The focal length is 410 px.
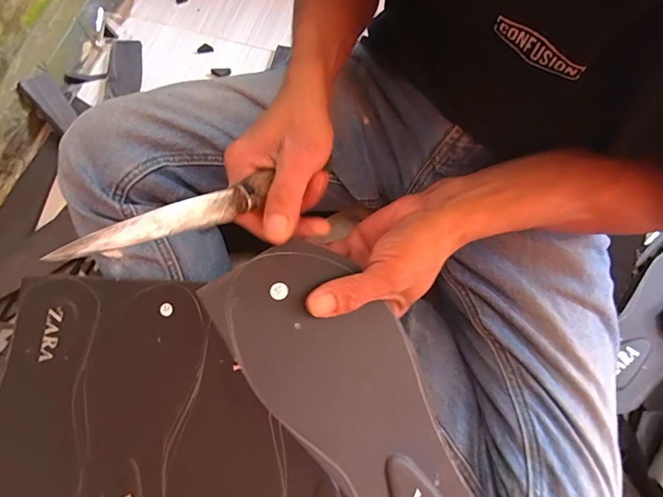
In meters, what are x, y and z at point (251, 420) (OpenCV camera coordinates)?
(-0.071, 0.151, 0.373)

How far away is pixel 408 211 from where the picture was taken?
0.965 ft

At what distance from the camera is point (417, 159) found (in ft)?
1.356

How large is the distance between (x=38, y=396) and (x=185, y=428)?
0.438ft

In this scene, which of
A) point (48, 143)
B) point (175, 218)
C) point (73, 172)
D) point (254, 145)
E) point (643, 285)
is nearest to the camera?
point (175, 218)

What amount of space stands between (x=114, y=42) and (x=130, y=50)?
3.1 cm

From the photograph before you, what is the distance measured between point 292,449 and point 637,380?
0.379m

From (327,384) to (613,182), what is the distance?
244 mm

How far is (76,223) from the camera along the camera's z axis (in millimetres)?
382

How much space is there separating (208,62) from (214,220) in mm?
464

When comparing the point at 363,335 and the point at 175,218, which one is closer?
the point at 175,218

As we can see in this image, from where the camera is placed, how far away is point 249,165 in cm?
26.9

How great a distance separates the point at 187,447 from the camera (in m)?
0.368

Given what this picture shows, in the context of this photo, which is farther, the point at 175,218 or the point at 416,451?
the point at 416,451

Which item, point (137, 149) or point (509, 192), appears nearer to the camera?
point (509, 192)

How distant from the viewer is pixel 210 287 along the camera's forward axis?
25.4 centimetres

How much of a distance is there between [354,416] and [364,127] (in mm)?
272

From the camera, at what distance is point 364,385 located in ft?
0.905

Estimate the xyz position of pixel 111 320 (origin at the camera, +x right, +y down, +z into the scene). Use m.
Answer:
(-0.199, 0.064, 0.372)

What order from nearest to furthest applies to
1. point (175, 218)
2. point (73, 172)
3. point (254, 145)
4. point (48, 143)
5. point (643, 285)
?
point (175, 218), point (254, 145), point (73, 172), point (643, 285), point (48, 143)

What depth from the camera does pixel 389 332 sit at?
286 mm

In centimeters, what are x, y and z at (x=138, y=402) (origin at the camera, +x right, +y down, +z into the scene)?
(-17.0, 13.4, 36.9)

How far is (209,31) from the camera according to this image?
0.621m
